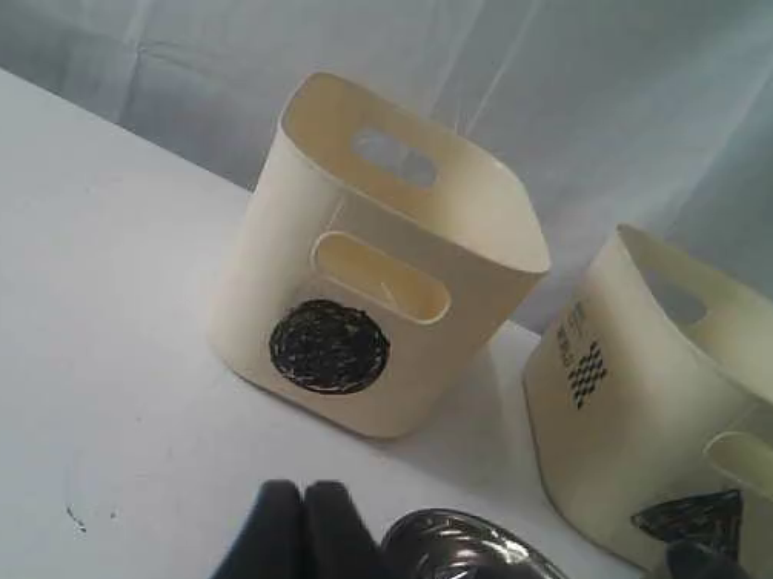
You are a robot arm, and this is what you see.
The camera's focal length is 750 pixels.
1. Measure the width of the circle bin at (429, 260) from the image. In mm, please. Roughly is fine. Digits only.
157
2. I'm curious how wide the scribbled circle at (328, 346) is. In mm, please. Roughly is fine. Digits only.
68
